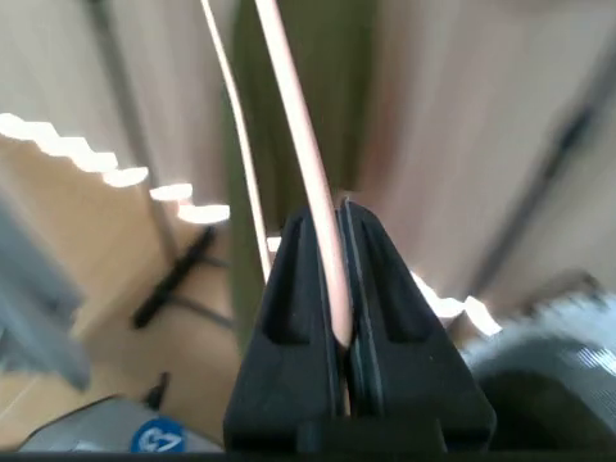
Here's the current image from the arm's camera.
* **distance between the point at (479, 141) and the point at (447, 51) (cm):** 22.1
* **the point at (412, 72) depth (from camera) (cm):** 81.8
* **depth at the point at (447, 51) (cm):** 76.4
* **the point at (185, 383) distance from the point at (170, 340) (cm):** 12.6
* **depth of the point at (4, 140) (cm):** 147.3
